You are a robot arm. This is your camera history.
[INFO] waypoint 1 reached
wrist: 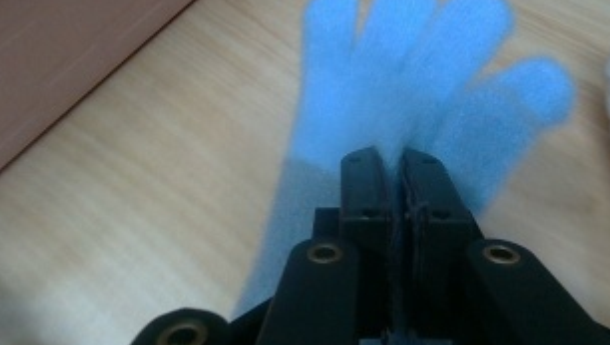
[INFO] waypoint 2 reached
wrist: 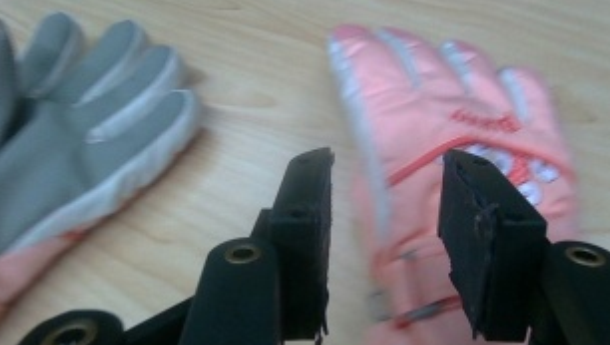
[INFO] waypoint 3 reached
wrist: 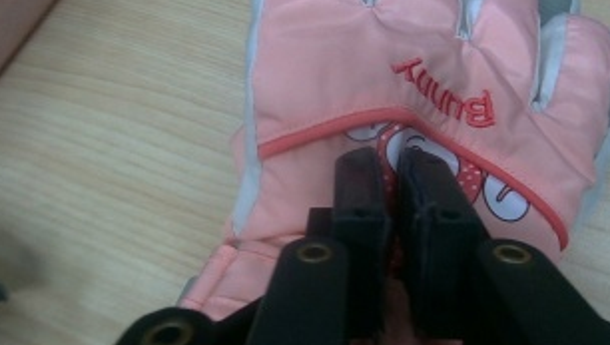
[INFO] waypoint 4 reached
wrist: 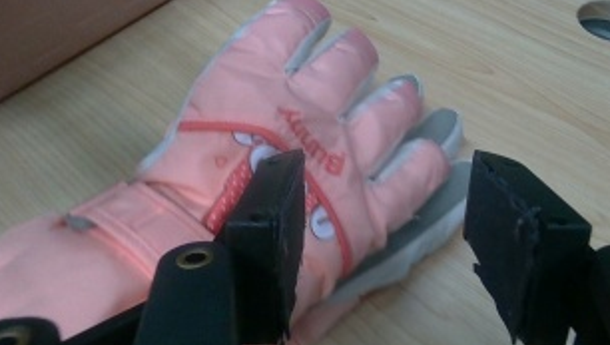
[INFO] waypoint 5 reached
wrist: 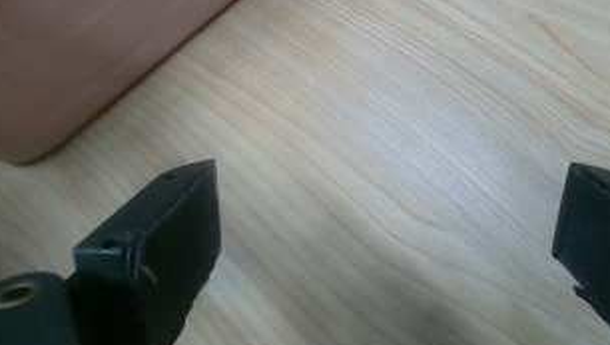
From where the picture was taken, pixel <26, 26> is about 170 millimeters away.
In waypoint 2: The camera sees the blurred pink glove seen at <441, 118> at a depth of 172 millimeters.
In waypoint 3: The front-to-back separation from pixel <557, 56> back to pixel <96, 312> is 59 millimeters.
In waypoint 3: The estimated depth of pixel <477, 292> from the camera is 66 millimeters.
